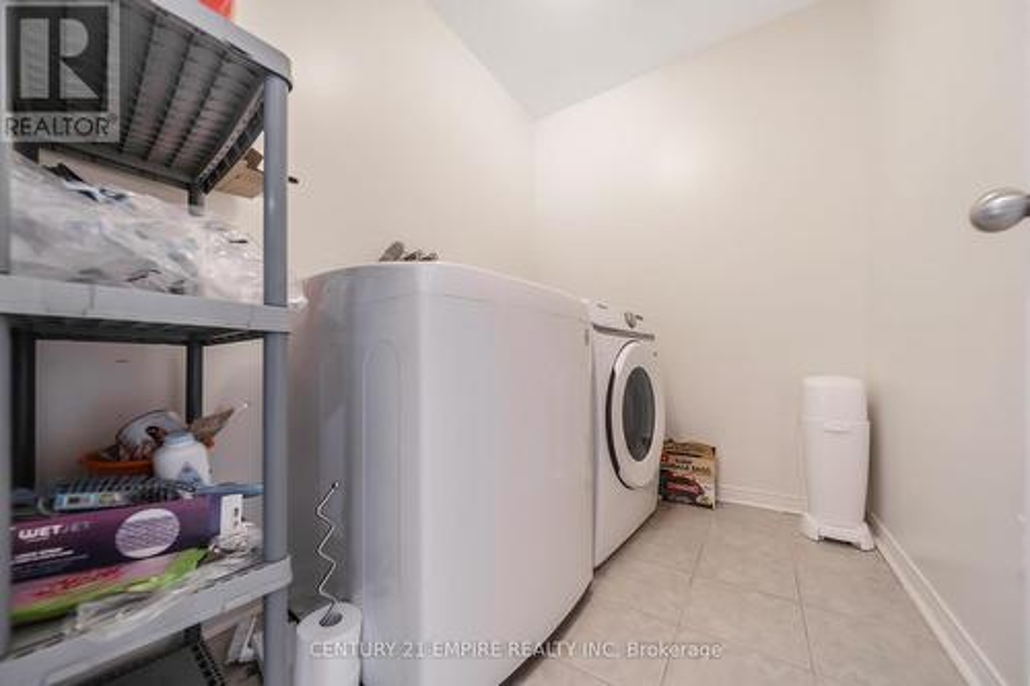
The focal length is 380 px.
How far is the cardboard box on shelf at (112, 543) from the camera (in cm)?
46.7
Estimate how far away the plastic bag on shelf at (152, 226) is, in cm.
46.0
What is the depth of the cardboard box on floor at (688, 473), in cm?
175.5
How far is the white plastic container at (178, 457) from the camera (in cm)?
61.6
